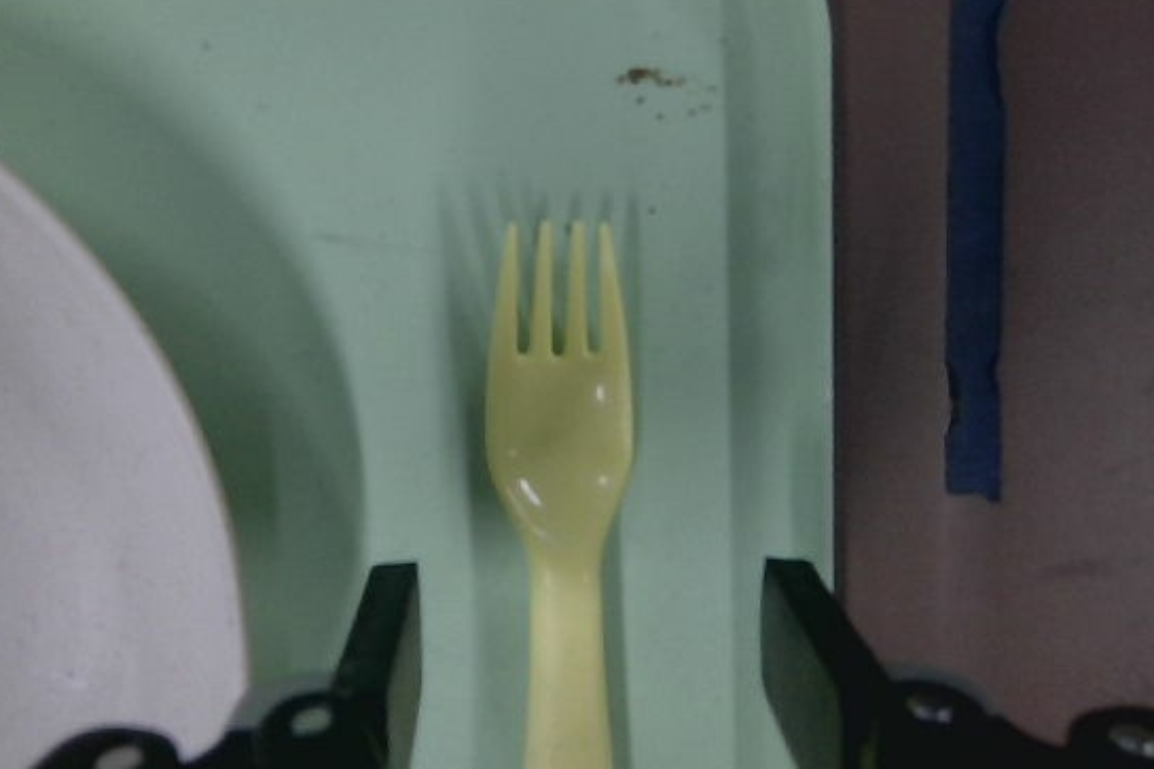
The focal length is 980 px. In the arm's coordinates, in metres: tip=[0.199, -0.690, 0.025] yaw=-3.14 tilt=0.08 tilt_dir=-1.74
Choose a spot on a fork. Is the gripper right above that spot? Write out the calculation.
Fork: pixel (562, 452)
Going straight down, the gripper lands at: (583, 586)
Error right in the picture ≈ -0.004 m
Error up in the picture ≈ 0.024 m
Picture right, in the arm's axes = (cos(yaw), sin(yaw)) = (cos(-3.14), sin(-3.14)) = (-1.000, -0.002)
Picture up, in the arm's axes = (-sin(yaw), cos(yaw)) = (0.002, -1.000)
Move = error right × picture right + error up × picture up = -0.004 × (-1.000, -0.002) + 0.024 × (0.002, -1.000) = (0.004, -0.024) m
Goal = tip + move = (0.199, -0.690) + (0.004, -0.024) = (0.203, -0.714) m
Distance to move = √(0.004² + (-0.024)²) = 0.024 m
Lined up (within 0.02 m)? 0.024 ≥ 0.02, so no
